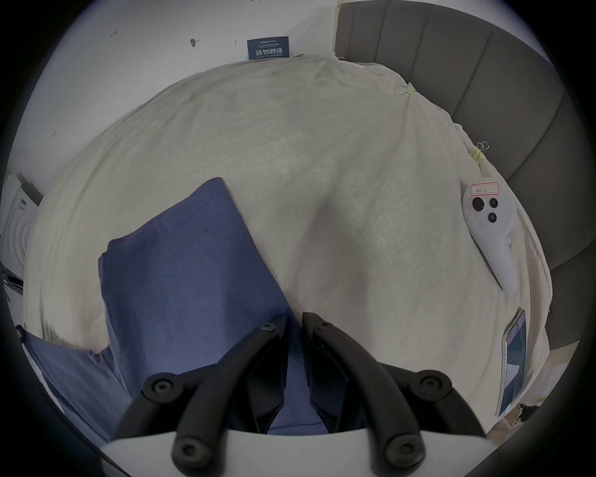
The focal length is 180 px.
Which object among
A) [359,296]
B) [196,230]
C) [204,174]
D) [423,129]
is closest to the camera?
[359,296]

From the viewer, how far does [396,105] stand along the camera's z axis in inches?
8.21

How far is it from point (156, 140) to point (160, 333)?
0.908ft

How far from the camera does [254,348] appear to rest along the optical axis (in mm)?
67

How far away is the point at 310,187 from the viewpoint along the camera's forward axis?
13.8cm

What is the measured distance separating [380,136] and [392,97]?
0.176 metres

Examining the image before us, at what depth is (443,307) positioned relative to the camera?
101 mm

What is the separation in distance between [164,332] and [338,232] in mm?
162

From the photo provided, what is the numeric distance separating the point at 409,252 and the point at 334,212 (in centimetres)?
6.6

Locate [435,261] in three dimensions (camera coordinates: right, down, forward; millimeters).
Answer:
(111, 18, 114)

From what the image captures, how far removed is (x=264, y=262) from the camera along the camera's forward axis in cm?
11.8

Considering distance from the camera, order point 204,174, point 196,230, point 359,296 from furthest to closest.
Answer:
point 204,174
point 196,230
point 359,296

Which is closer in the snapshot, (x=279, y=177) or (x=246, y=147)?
(x=279, y=177)

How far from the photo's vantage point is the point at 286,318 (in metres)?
0.101

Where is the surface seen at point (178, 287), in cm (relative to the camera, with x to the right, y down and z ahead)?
(-9.5, 3.8, 11.5)

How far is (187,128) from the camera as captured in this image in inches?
7.65

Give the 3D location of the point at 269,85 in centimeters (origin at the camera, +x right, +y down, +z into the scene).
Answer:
(-5.4, -28.7, 24.6)

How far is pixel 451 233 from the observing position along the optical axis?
12.3cm

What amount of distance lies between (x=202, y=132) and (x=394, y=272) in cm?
26.5

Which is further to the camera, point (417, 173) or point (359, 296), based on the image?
point (417, 173)

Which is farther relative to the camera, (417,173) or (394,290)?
(417,173)

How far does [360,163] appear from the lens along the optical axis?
14.8 cm

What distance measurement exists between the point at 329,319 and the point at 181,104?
46.1cm
